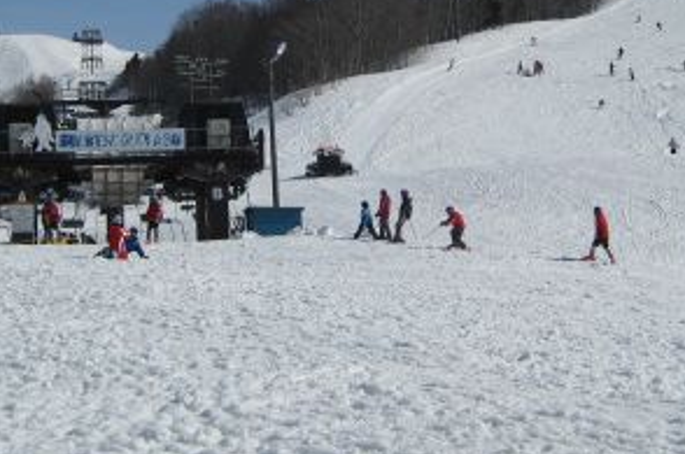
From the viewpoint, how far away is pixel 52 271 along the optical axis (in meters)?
19.5

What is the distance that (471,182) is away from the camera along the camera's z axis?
37226 millimetres

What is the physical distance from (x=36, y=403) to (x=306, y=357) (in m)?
3.20

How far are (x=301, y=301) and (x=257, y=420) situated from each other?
6.99 meters

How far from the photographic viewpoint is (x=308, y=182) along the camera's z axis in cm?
4276

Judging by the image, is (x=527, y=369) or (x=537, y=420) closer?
(x=537, y=420)

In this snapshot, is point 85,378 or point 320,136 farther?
point 320,136

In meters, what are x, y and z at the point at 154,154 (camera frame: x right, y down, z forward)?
(-6.18, -2.40, 35.14)

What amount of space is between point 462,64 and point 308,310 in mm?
60024

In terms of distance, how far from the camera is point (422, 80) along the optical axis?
67.9 metres

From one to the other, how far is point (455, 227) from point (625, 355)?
41.2 feet

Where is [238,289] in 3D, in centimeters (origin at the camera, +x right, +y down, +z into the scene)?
(-170, 102, 1770)

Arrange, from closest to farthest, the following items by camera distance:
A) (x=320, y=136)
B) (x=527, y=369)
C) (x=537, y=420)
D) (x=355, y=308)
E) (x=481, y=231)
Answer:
(x=537, y=420)
(x=527, y=369)
(x=355, y=308)
(x=481, y=231)
(x=320, y=136)

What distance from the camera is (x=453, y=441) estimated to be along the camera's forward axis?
350 inches

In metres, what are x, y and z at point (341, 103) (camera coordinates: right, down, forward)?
(-0.06, -7.37, 62.92)

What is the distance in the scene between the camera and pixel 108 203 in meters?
36.1

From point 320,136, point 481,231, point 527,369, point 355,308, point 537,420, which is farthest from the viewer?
point 320,136

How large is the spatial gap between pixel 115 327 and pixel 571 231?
18.7 metres

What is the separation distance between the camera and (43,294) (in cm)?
1666

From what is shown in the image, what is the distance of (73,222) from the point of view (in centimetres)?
3231

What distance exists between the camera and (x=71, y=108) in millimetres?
35721

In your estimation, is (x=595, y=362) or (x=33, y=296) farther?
(x=33, y=296)

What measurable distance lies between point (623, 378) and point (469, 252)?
13656 millimetres
